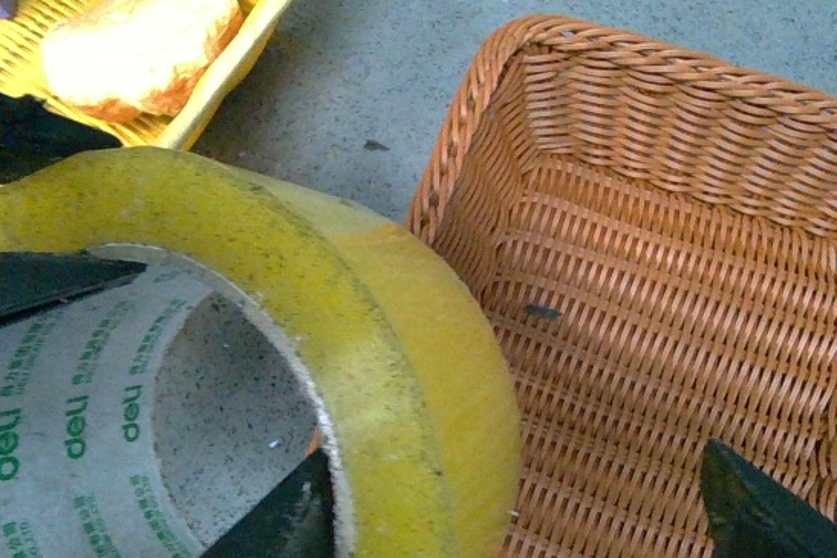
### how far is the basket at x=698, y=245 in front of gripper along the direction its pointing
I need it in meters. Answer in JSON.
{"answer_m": 0.196}

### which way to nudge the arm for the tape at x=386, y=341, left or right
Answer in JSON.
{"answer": "left"}

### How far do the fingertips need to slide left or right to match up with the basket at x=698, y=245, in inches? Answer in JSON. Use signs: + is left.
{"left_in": -4.2}

